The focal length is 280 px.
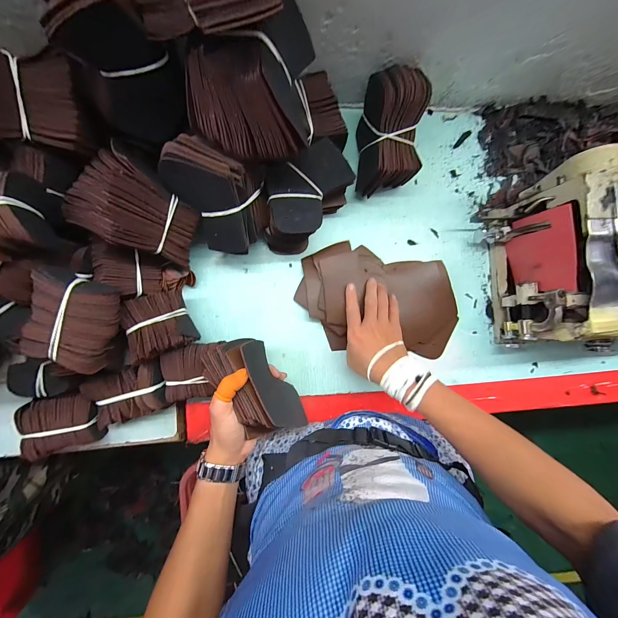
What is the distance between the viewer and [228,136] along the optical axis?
303 millimetres

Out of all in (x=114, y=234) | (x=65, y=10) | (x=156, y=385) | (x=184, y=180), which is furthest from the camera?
(x=156, y=385)

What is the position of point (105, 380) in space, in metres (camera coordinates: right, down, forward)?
(-0.289, 0.102, 0.396)

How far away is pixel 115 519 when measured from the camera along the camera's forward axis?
1.19 meters

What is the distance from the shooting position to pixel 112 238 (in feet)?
1.05

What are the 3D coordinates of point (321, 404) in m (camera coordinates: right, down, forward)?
(0.021, 0.160, 0.466)

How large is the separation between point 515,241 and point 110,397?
67.0 cm

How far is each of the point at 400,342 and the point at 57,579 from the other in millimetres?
1767

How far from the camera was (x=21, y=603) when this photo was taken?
110.7 centimetres

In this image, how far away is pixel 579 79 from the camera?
1.442 feet

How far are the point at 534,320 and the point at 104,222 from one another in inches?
23.19

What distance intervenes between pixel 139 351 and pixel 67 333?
7.5 cm

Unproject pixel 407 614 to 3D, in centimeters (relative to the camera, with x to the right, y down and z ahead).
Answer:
(4.9, 15.4, 14.1)

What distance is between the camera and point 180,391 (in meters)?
0.40

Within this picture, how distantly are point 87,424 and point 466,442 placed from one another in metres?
0.50

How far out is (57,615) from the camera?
45.09 inches

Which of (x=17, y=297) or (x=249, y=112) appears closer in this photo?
(x=249, y=112)

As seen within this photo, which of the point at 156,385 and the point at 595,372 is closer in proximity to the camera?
the point at 156,385

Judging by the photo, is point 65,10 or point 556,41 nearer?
point 65,10

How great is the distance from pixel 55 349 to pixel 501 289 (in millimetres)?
642

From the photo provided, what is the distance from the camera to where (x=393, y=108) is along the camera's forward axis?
0.38 meters

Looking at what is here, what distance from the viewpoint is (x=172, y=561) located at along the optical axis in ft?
0.95

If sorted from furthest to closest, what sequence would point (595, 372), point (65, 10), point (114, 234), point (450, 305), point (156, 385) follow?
point (595, 372) → point (450, 305) → point (156, 385) → point (114, 234) → point (65, 10)
